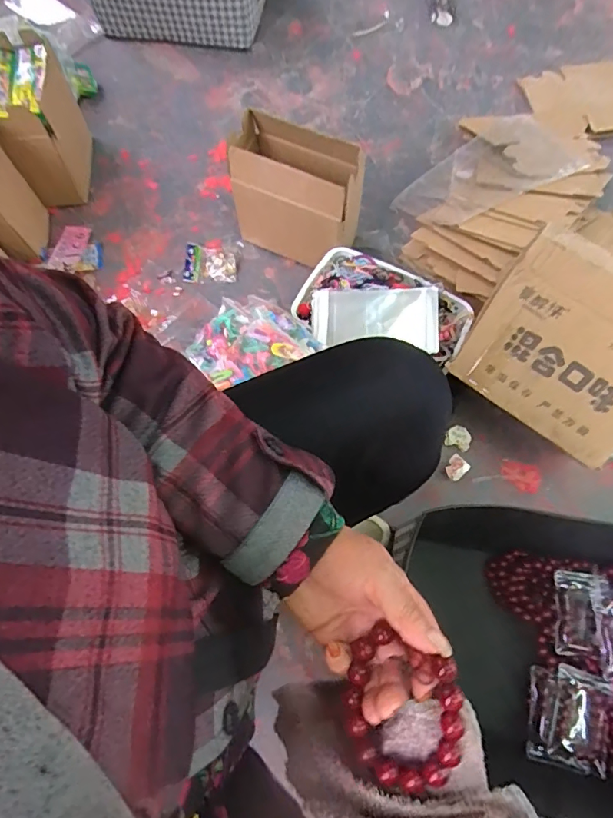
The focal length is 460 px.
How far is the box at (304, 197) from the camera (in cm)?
89.4
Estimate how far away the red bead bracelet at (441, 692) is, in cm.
28.5
